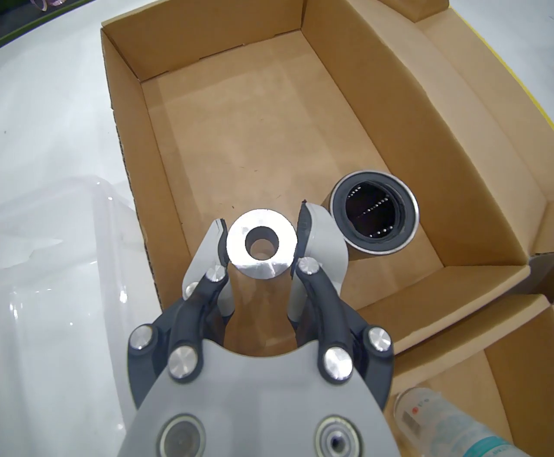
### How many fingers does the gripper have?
Two fingers

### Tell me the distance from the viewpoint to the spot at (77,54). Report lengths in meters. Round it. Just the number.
0.25

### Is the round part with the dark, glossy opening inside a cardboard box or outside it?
Inside

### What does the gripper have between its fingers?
A shiny metal ring-shaped cylinder

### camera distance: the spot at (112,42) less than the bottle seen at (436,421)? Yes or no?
No

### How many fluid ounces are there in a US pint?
There are 16 US fluid ounces in a US pint.

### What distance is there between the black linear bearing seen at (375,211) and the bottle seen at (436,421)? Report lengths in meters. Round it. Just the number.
0.14

